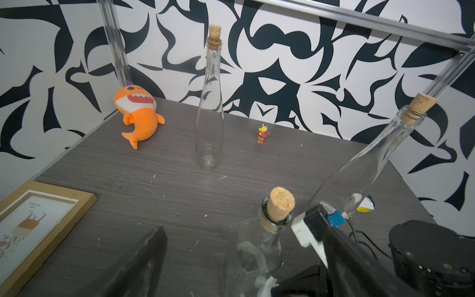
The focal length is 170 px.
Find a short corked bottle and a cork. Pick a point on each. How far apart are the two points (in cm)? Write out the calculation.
Short corked bottle: pixel (345, 188), depth ≈ 31.4 cm
Cork: pixel (281, 204), depth ≈ 14.1 cm
Offset in the image plane ≈ 16.5 cm
Depth offset = 31.4 - 14.1 = 17.3 cm
Straight-line distance = sqrt(offset in the image plane^2 + depth offset^2) = sqrt(16.5^2 + 17.3^2) = 23.9 cm
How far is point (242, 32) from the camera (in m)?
0.571
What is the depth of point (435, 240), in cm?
14.9
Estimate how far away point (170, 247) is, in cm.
33.5
